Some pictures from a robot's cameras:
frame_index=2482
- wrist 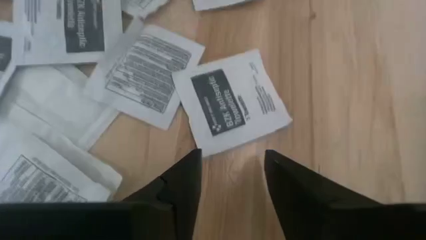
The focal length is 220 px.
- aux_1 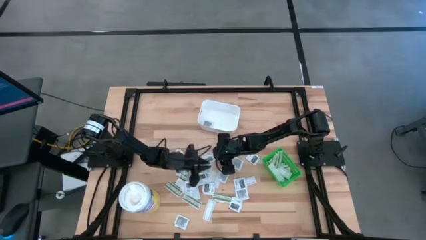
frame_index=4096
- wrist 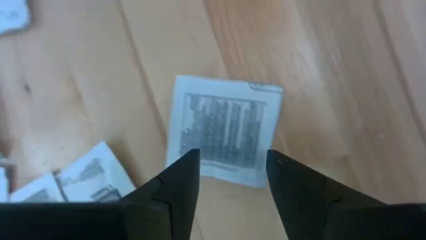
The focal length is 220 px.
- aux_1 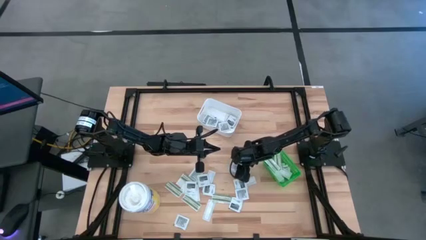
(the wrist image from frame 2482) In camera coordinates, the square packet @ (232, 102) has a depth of 12 cm.
